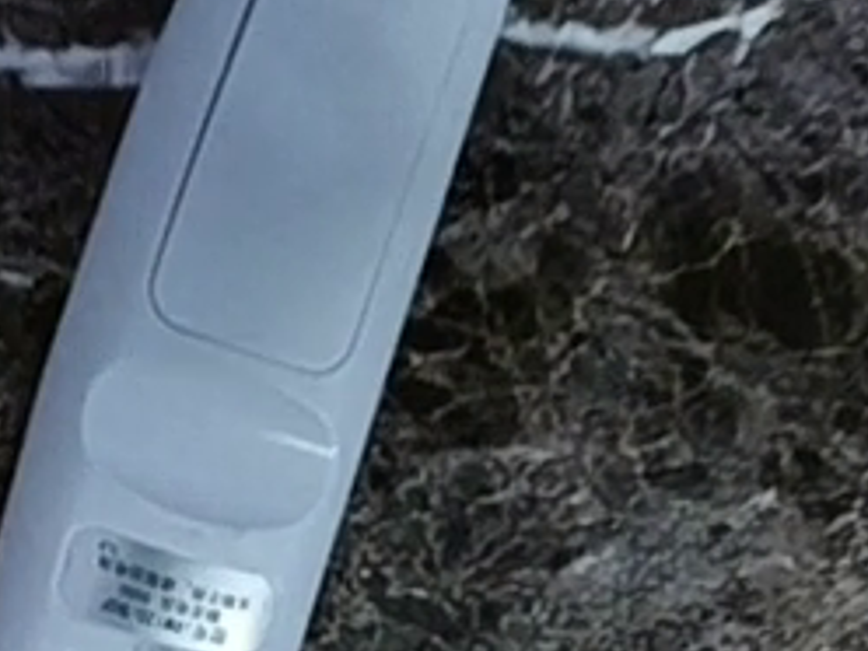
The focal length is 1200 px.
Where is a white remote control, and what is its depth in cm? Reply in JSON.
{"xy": [218, 358], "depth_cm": 14.8}
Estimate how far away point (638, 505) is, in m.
0.193
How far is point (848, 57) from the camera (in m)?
0.212
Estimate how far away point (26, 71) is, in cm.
15.9
